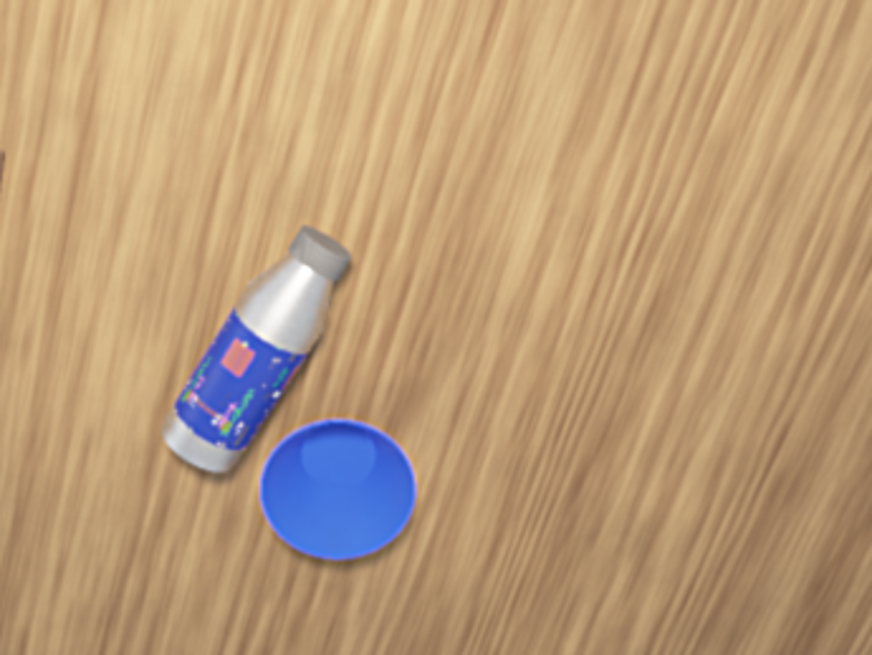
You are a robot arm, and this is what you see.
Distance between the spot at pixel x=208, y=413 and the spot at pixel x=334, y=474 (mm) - 95 millimeters
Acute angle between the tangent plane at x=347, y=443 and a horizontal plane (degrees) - 1°
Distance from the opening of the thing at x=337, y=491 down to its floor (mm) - 40 millimeters
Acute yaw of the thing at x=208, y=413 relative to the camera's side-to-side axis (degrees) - 56°
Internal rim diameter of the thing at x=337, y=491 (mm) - 80 millimeters
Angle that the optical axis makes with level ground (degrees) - 69°
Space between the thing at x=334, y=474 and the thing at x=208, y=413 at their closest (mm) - 15 millimeters
